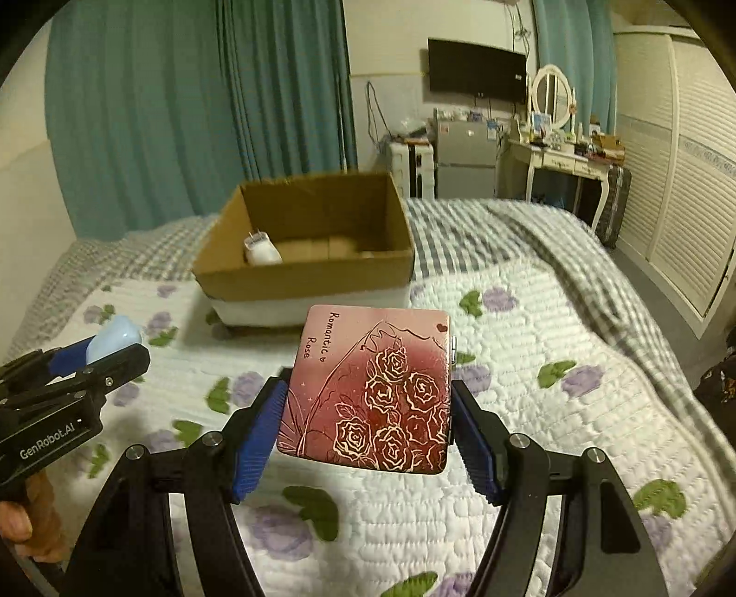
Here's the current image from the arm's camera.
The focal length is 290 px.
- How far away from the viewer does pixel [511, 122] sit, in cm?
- About 160.4 centimetres.
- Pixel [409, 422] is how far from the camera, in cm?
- Depth: 8.9 centimetres.
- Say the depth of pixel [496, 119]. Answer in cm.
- Roughly 164.0 centimetres.
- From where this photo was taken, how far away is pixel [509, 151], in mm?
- I'd estimate 1682 millimetres.
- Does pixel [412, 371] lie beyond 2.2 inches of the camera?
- yes
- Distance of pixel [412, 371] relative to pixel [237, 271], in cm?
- The distance is about 19.9 centimetres.
